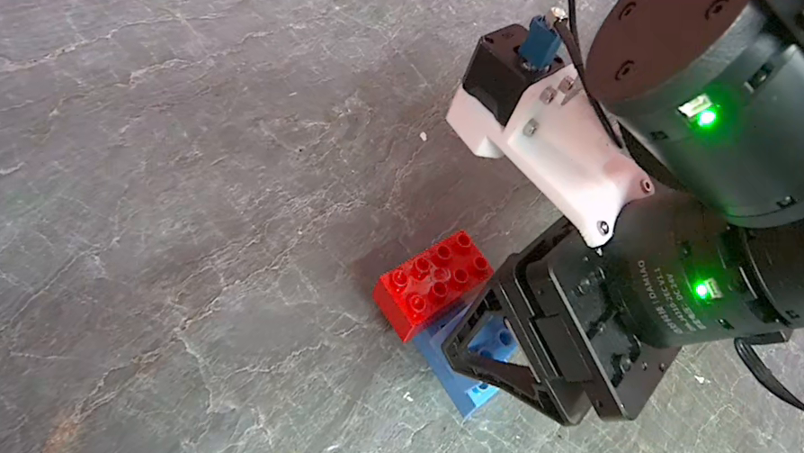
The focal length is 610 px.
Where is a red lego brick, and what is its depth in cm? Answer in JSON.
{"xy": [446, 271], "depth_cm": 34.2}
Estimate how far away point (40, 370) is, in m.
0.280
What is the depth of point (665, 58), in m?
0.152
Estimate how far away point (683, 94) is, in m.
0.146
